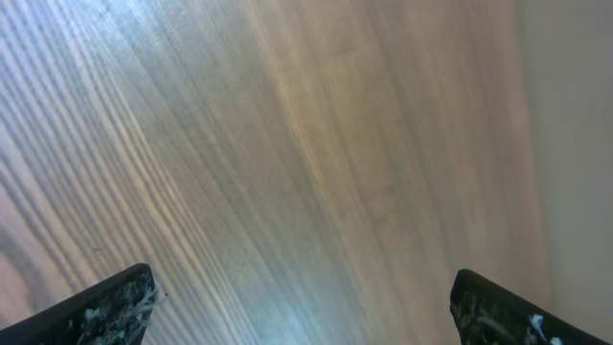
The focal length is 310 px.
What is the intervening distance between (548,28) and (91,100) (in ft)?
1.798

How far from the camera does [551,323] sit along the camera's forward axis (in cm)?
6.2

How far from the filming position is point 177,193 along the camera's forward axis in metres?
0.272

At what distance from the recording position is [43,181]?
229 millimetres

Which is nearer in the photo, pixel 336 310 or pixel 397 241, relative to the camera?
pixel 336 310

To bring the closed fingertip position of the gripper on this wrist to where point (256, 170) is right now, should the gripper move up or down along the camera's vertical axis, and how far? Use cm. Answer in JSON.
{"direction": "up", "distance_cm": 3.7}

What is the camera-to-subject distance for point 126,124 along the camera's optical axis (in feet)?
0.811

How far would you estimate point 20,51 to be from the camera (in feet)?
0.698

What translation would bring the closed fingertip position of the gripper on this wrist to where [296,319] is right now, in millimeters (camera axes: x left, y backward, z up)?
(11, -252, -130)

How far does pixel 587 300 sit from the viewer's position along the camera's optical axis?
1.877 ft

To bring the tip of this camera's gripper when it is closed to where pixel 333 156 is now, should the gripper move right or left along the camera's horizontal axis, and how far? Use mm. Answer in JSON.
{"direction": "right", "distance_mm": 30}

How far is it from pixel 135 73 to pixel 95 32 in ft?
0.122

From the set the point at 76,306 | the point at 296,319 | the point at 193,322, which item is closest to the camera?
the point at 76,306

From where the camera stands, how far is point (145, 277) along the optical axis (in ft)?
0.295

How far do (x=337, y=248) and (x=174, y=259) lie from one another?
0.174 m

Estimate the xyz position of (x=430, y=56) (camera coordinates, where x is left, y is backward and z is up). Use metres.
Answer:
(-0.152, -0.380, 0.144)

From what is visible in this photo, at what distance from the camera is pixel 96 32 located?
0.229 metres

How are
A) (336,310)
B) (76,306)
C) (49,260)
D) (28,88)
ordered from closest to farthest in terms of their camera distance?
(76,306) → (28,88) → (49,260) → (336,310)

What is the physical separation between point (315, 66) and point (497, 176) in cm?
34.8

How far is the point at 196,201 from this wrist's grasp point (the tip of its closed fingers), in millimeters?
210

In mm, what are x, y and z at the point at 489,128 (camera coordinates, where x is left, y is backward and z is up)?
(-267, -451, 65)

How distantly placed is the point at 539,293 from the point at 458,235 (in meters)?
0.300

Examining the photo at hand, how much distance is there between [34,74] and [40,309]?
0.178 m

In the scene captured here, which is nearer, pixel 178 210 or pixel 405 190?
pixel 178 210

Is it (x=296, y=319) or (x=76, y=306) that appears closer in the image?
(x=76, y=306)

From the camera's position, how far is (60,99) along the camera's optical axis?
22.6 centimetres

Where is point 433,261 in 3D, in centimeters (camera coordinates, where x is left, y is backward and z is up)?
(-17.8, -43.7, -12.4)
